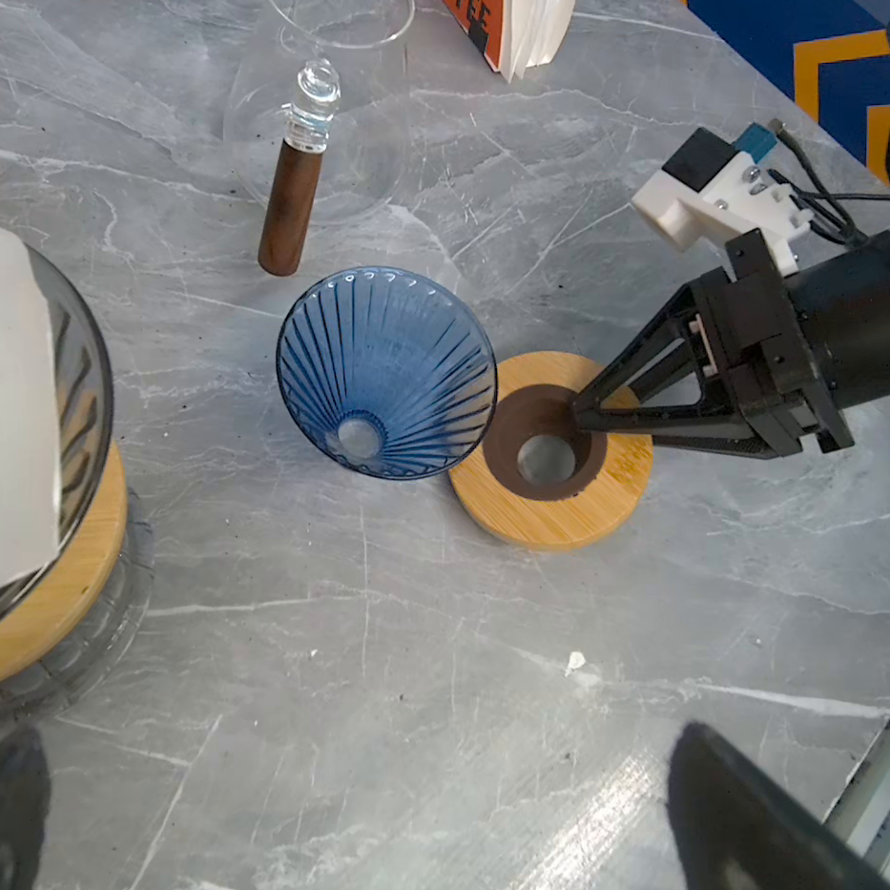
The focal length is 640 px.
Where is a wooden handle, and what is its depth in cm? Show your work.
Location: (294, 183)
Opposite edges: (275, 275), (301, 151)
Span in pixels = √((301 - 275)² + (275 - 151)²) = 127 px
Actual span ≈ 6.0 cm
Depth = focal length × actual span / span in pixels = 640 × 6.0 / 127 = 30.2 cm
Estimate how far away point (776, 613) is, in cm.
34.3
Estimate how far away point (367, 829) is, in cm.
26.8
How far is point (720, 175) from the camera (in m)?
0.289
